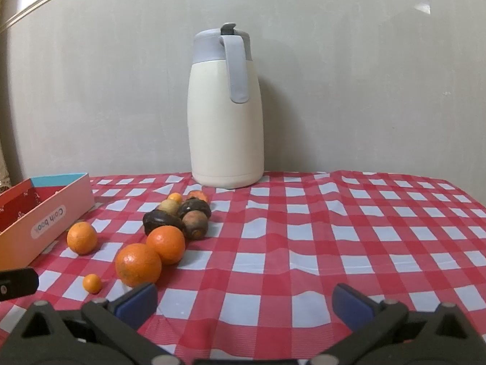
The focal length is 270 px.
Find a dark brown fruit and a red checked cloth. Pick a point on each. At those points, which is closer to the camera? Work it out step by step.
Dark brown fruit: at (195, 221), depth ≈ 29.7 cm
Red checked cloth: at (248, 291), depth ≈ 22.9 cm
Comparison: 22.9 < 29.7
Closer: red checked cloth
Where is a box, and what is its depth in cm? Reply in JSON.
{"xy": [31, 231], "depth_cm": 26.2}
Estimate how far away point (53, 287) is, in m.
0.226
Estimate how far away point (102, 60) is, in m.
0.483
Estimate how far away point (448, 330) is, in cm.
6.7
